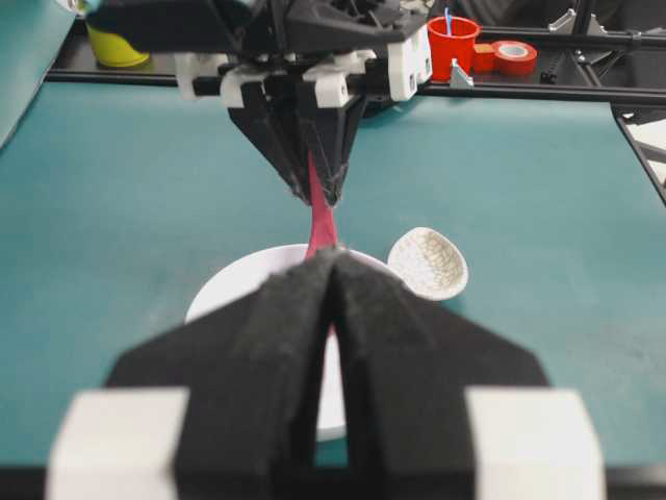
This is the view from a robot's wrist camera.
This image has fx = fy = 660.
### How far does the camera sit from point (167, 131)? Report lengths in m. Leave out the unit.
0.68

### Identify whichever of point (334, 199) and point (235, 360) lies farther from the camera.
point (334, 199)

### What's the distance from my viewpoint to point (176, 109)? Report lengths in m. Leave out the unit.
0.71

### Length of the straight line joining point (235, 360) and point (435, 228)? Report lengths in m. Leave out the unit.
0.51

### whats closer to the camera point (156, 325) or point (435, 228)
point (156, 325)

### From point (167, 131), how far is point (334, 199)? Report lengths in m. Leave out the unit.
0.39

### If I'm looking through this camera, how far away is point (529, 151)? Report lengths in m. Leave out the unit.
0.67

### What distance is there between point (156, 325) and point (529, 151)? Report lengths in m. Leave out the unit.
0.41

